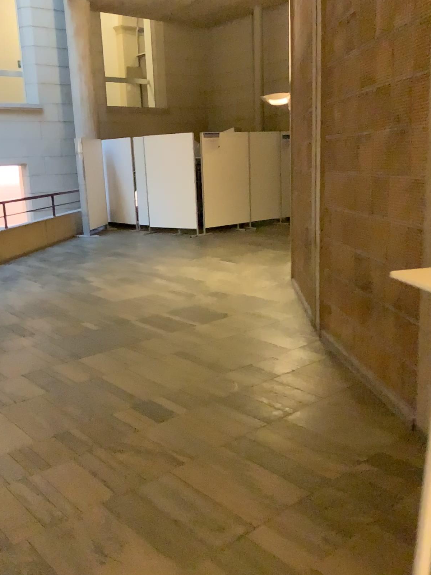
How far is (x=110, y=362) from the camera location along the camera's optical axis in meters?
4.27

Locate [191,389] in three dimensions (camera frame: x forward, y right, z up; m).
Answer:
(3.73, -0.15, -0.66)

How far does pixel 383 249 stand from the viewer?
11.3ft

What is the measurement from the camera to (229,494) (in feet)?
8.39

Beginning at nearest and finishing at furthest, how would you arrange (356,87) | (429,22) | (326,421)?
(429,22), (326,421), (356,87)

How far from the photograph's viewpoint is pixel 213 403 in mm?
3515

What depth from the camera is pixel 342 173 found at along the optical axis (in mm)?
4065

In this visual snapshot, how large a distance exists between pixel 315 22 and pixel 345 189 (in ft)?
4.85

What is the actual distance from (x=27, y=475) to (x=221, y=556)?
112cm

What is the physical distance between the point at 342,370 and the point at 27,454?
2.15 metres

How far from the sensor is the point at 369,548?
7.12 ft

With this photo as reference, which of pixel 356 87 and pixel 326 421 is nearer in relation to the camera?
pixel 326 421

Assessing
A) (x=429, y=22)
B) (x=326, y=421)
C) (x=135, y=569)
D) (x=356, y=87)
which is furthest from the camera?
(x=356, y=87)

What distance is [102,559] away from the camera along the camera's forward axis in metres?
2.18

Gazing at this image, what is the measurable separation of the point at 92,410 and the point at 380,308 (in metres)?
1.85

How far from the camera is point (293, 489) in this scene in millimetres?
2574

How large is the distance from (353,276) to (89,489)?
225cm

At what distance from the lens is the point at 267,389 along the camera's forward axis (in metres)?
3.69

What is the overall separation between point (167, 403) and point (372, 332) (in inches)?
53.5

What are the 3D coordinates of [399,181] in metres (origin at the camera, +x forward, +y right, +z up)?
(3.14, 1.00, 0.58)

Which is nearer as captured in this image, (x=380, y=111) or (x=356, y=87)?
(x=380, y=111)

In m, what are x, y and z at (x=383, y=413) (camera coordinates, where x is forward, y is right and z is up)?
(3.28, 0.95, -0.72)
